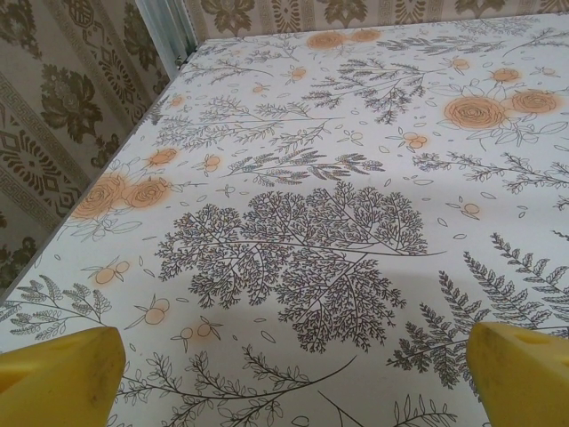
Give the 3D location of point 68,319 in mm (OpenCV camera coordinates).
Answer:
(-122, 59, 191)

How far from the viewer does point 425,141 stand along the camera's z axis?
23.5 cm

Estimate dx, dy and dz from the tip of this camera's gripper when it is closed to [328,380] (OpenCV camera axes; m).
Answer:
(0.016, 0.037, 0.055)

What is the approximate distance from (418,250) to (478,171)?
0.072 metres

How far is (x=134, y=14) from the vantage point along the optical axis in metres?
0.398

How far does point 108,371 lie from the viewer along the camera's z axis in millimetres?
88

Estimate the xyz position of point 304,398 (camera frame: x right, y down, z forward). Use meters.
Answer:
(0.007, 0.078, 0.146)

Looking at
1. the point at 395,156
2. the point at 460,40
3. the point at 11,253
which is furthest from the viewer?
the point at 460,40

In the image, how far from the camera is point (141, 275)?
202mm

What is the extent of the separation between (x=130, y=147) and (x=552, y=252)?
0.984 feet

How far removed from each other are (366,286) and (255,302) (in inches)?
2.25

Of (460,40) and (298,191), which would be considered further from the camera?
(460,40)

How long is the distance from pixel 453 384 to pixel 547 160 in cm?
15.1

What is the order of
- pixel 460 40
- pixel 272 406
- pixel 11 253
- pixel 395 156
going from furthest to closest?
1. pixel 460 40
2. pixel 11 253
3. pixel 395 156
4. pixel 272 406

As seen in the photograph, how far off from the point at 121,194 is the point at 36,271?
0.238 feet

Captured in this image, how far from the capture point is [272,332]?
167 mm

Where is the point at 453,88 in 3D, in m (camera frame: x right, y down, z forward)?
(0.131, -0.099, 0.270)

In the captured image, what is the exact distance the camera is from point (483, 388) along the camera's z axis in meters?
0.087

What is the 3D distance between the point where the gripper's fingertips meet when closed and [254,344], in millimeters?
78

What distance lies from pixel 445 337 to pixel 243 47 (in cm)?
35.3

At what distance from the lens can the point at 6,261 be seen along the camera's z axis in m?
0.276

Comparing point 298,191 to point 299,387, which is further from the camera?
point 298,191

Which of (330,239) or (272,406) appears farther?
(330,239)

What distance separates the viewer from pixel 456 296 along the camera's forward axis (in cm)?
16.3

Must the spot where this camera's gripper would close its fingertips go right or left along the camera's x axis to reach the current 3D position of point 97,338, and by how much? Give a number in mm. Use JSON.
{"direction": "left", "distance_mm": 48}

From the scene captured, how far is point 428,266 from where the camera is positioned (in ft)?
0.576

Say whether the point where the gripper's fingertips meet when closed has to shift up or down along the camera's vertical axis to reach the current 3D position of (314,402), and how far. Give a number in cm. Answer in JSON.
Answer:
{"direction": "down", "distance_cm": 4.5}
